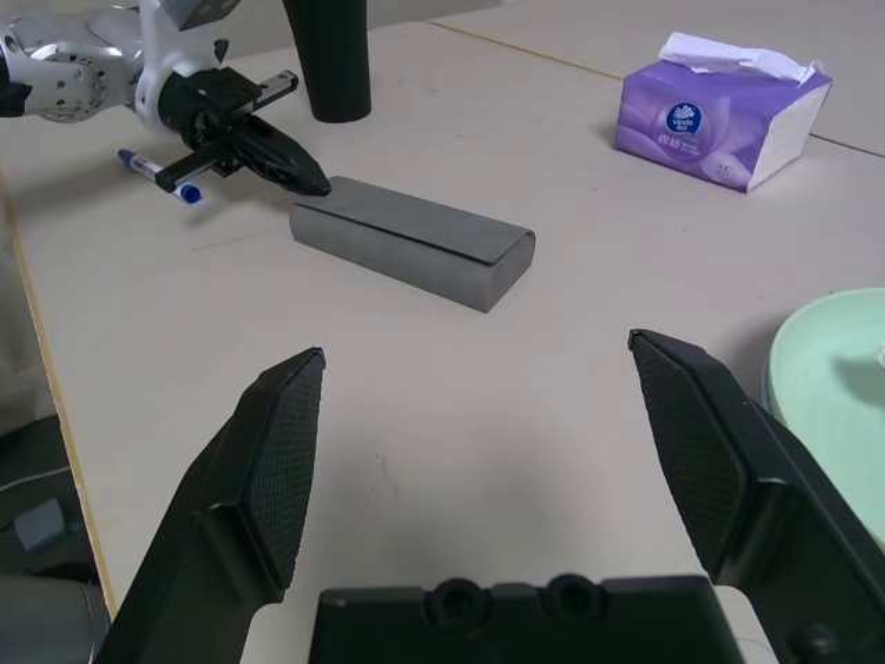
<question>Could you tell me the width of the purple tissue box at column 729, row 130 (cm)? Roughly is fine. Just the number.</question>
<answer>8</answer>
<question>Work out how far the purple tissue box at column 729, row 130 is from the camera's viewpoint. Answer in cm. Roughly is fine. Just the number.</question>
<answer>39</answer>
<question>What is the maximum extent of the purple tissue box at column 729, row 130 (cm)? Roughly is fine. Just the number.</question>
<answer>14</answer>
